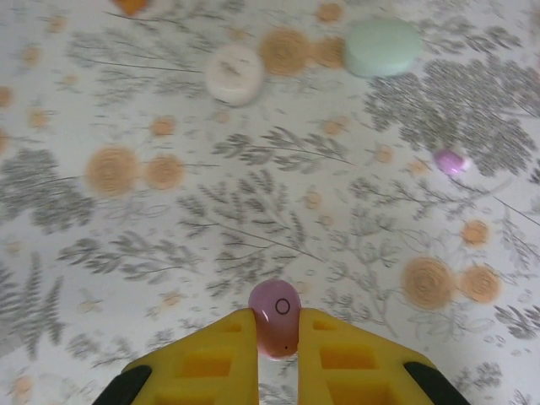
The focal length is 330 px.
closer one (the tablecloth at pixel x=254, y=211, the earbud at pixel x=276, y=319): The earbud
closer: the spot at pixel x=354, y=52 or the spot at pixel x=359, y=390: The spot at pixel x=359, y=390
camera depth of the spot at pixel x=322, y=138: 10.5in
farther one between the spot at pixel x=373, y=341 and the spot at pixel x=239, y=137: The spot at pixel x=239, y=137
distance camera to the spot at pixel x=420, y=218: 10.1in
